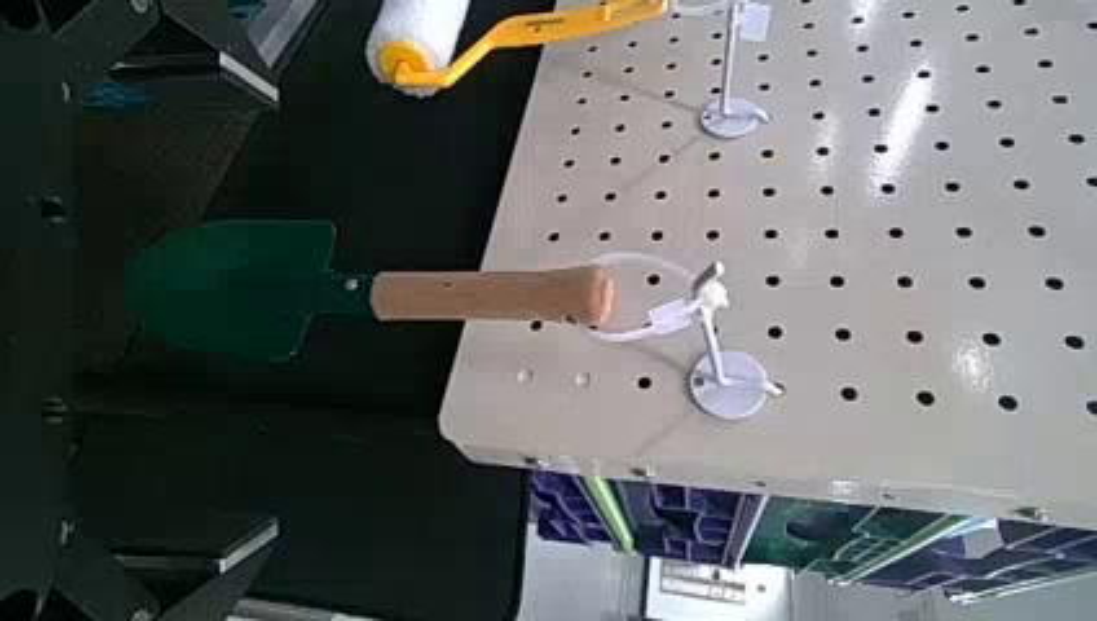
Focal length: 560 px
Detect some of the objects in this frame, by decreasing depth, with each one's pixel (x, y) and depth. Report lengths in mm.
1. white suction cup hook: [725, 117]; 333 mm
2. white suction cup hook: [725, 384]; 245 mm
3. green garden trowel: [247, 288]; 226 mm

